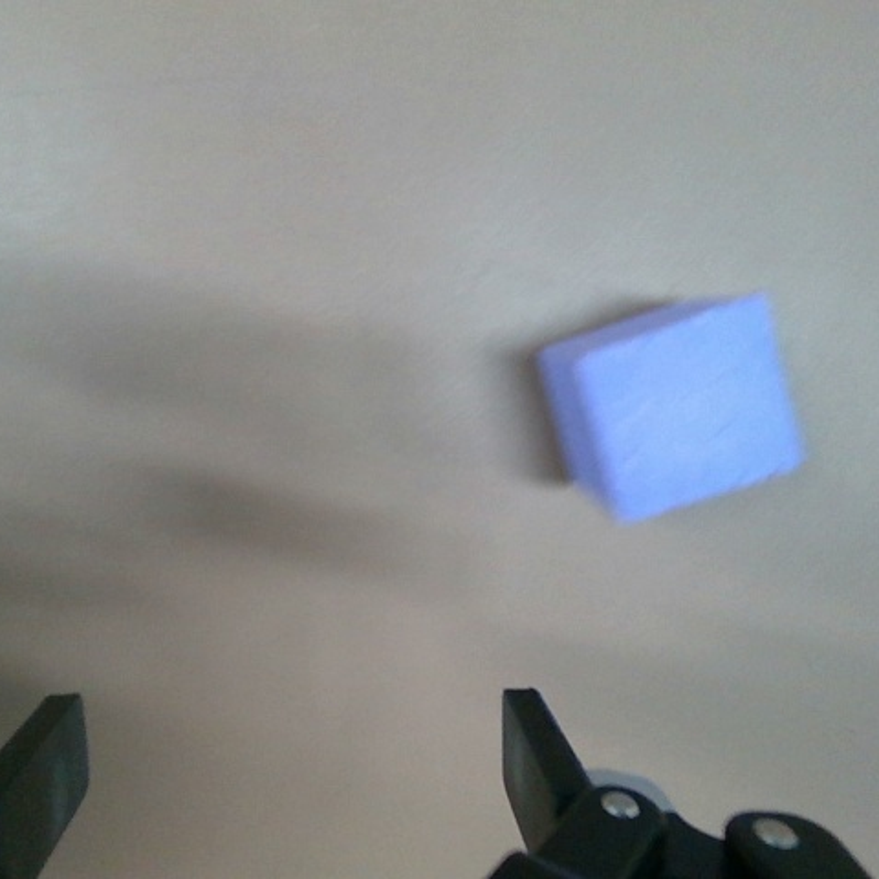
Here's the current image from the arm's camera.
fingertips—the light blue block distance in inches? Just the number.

6.0

